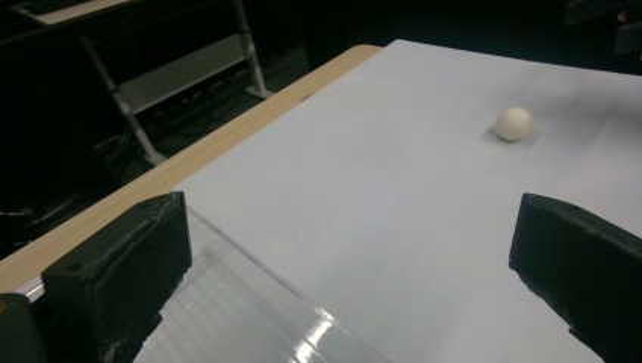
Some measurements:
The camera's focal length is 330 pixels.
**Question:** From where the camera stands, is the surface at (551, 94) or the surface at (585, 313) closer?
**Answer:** surface at (585, 313)

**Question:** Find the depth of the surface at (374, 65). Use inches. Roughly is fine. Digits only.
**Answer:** 24

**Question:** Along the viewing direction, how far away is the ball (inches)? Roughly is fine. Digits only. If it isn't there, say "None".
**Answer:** 15

